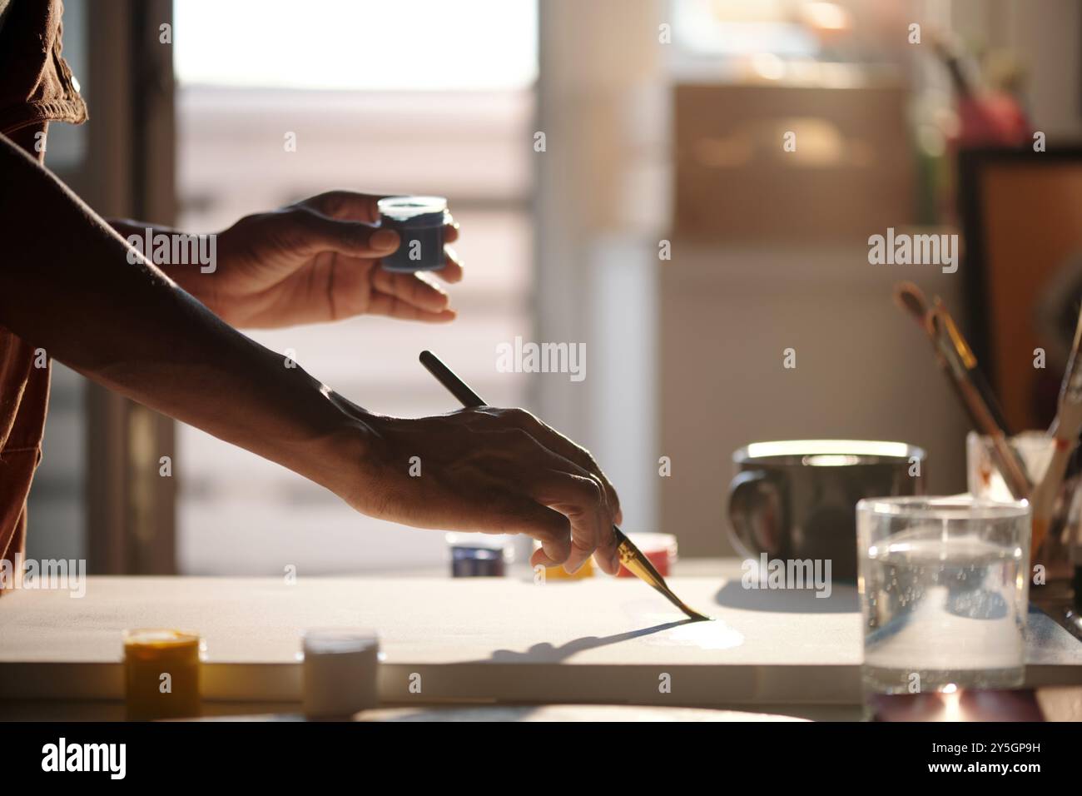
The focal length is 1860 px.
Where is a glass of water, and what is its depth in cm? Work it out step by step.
Position in the image: (944, 593)
Endpoints: (941, 690), (944, 497)
Size in pixels = √((944 - 941)² + (690 - 497)²) = 193 px
Actual size ≈ 8.7 cm
Depth = focal length · actual size / size in pixels = 1860 · 8.7 / 193 = 83.8 cm
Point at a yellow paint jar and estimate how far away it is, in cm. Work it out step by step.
Position in the image: (161, 674)
Endpoints: (161, 718), (162, 629)
Size in pixels = √((162 - 161)² + (718 - 629)²) = 89 px
Actual size ≈ 3.9 cm
Depth = focal length · actual size / size in pixels = 1860 · 3.9 / 89 = 81.5 cm
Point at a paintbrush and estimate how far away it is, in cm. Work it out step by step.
Position in the image: (621, 539)
Endpoints: (422, 351), (707, 619)
Size in pixels = √((707 - 422)² + (619 - 351)²) = 391 px
Actual size ≈ 20.0 cm
Depth = focal length · actual size / size in pixels = 1860 · 20.0 / 391 = 95.1 cm
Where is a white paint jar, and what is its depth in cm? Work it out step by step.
Position in the image: (339, 672)
Endpoints: (329, 717), (349, 629)
Size in pixels = √((349 - 329)² + (717 - 629)²) = 90 px
Actual size ≈ 4.0 cm
Depth = focal length · actual size / size in pixels = 1860 · 4.0 / 90 = 82.7 cm
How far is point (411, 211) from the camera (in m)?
1.11
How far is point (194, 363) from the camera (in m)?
0.83
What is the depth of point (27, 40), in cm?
97.5
